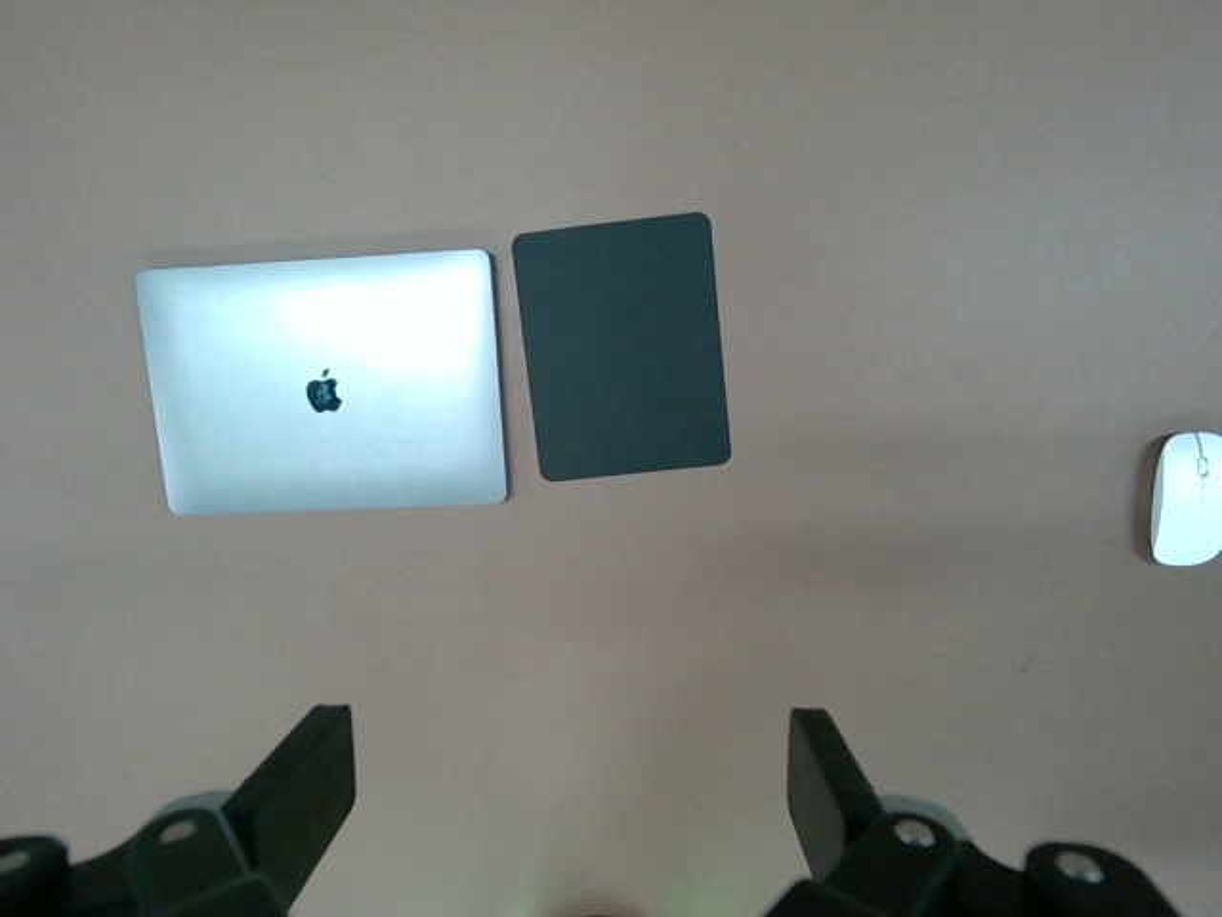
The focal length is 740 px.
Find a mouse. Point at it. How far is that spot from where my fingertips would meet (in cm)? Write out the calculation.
Where the fingertips would meet: at (570, 746), depth ≈ 16.4 cm
Mouse: at (1184, 497), depth ≈ 59.9 cm
Forward = object depth - fingertip depth = 59.9 - 16.4 = 43.5 cm
Right of the fingertips ≈ 47.4 cm
Down from the fingertips ≈ -3.7 cm
Distance = √(forward² + right² + down²) = √(43.5² + 47.4² + (-3.7)²) = 64.4 cm
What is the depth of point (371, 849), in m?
0.70
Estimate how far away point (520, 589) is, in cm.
65.6
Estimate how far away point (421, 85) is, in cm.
59.2
